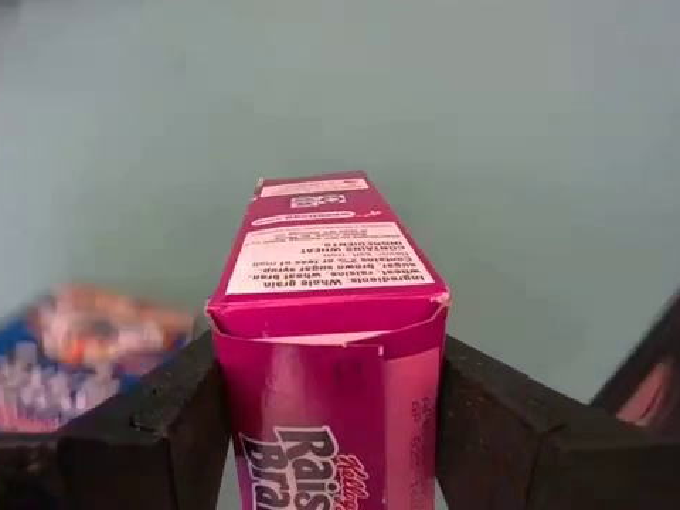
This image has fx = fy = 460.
1. Tell me how far the end effector's fingertips are from the pink cardboard cereal box @ (x=329, y=340).
Distance is 3.4 centimetres.
